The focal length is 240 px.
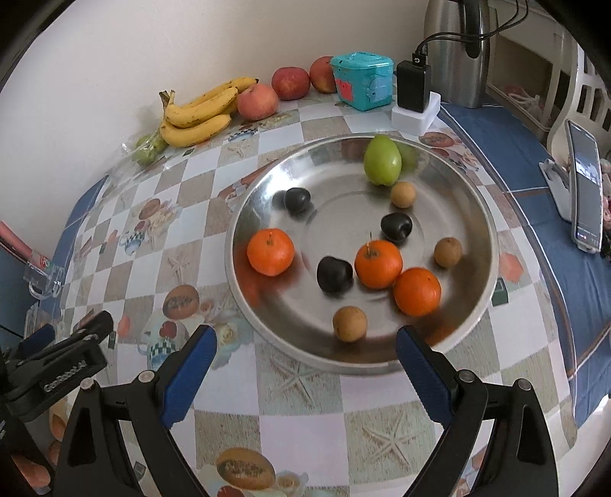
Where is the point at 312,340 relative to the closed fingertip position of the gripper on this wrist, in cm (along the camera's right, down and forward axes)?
(0.5, 1.9, 3.4)

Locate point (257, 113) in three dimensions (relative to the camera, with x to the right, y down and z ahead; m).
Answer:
(-0.077, -0.250, 0.330)

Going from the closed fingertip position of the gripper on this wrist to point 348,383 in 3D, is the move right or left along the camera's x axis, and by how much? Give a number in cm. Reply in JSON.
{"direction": "right", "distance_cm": 3.2}

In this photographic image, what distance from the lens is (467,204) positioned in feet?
0.561

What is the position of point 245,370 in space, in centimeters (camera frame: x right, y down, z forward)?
(-4.8, 8.9, 17.5)

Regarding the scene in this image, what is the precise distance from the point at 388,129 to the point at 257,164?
18.8cm

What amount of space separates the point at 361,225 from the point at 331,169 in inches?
3.08

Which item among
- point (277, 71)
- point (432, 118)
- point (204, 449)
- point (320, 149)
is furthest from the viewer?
point (277, 71)

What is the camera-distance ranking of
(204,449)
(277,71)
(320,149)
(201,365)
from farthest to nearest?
(277,71) → (320,149) → (204,449) → (201,365)

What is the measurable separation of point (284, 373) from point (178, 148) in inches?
18.32

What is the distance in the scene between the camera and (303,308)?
0.616 feet

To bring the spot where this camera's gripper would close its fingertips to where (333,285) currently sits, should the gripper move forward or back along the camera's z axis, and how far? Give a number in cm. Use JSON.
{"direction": "forward", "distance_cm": 4.7}

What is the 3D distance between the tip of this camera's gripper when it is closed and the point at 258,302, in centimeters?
6.0

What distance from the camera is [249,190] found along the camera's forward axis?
0.723 feet

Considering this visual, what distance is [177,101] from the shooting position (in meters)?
0.389

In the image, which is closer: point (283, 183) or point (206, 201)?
point (283, 183)

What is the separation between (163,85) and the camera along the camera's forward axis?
0.350 meters

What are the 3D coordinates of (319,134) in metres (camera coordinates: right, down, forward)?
(0.021, -0.177, 0.287)

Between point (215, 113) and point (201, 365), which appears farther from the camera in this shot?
point (215, 113)

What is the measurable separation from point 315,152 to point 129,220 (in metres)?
0.334

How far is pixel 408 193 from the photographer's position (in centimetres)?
19.3

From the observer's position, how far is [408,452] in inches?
4.56

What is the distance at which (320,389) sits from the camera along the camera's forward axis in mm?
157

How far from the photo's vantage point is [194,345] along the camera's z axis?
8.9 centimetres

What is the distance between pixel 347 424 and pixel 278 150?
12.47 inches

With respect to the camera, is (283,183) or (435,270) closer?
(435,270)

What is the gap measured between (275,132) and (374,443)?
38.9 centimetres
